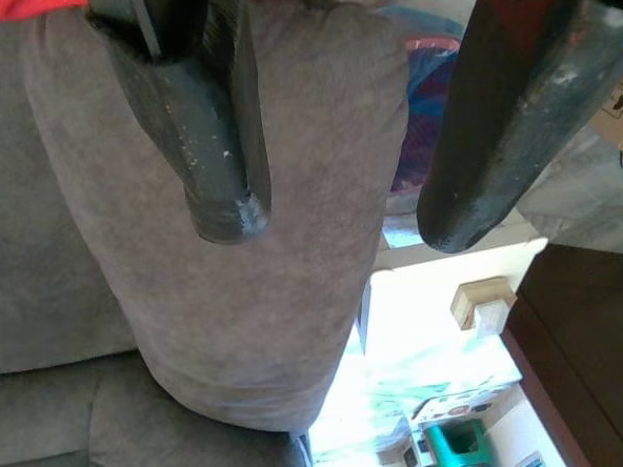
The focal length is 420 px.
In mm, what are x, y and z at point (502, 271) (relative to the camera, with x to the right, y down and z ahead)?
(382, 77, 829)

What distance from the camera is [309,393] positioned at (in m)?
0.56

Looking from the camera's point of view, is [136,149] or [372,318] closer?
[136,149]

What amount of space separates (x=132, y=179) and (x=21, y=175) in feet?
0.58

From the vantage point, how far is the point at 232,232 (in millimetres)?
92

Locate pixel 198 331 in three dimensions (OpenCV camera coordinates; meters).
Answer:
(-0.109, 0.095, 0.398)

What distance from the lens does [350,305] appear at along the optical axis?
0.42m

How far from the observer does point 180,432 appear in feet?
1.86

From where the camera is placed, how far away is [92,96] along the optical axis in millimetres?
242

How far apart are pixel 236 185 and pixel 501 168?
44 mm

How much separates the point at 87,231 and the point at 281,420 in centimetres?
39.5

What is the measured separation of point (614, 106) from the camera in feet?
2.58

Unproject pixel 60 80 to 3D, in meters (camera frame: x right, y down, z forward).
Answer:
(-0.149, -0.091, 0.245)

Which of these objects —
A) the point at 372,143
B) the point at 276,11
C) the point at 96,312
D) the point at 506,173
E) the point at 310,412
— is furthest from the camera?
the point at 310,412

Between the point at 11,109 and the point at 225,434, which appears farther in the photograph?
the point at 225,434

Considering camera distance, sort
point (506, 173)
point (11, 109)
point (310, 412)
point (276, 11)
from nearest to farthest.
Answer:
1. point (506, 173)
2. point (276, 11)
3. point (11, 109)
4. point (310, 412)

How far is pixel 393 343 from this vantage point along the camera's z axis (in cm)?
93.6

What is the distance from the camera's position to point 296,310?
1.236 ft

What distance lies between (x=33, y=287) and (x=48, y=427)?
0.762 feet

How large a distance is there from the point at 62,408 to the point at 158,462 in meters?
0.16

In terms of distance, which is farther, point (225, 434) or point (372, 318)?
point (372, 318)

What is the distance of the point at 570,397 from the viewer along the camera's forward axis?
2.997 ft

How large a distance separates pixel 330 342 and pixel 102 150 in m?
0.31
